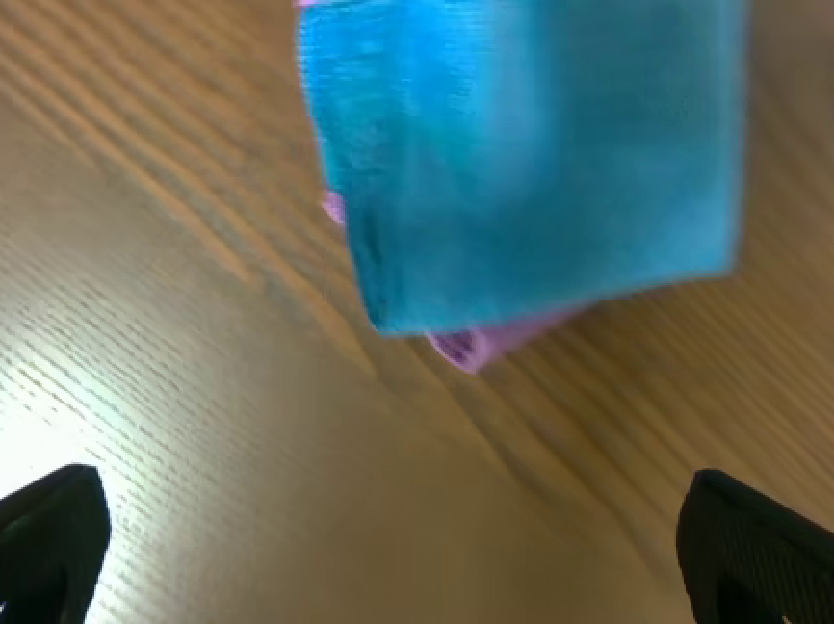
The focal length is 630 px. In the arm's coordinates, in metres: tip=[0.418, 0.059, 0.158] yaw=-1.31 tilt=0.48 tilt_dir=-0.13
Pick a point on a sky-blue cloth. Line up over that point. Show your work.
Sky-blue cloth: pixel (526, 103)
Spot straight below the gripper: (307, 352)
Gap right in the image ≈ 0.065 m
Gap up in the image ≈ 0.088 m
Image right, in the arm's axes = (cos(yaw), sin(yaw)) = (cos(-1.31), sin(-1.31)) = (0.258, -0.966)
Image up, in the arm's axes = (-sin(yaw), cos(yaw)) = (0.966, 0.258)
Move = gap right · image right + gap up · image up = 0.065 · (0.258, -0.966) + 0.088 · (0.966, 0.258) = (0.102, -0.040) m
Goal = tip + move = (0.418, 0.059) + (0.102, -0.040) = (0.520, 0.019) m
Length of the move = √(0.102² + (-0.040)²) = 0.110 m
Lined up before moving (within 0.02 m)? 0.110 ≥ 0.02, so no
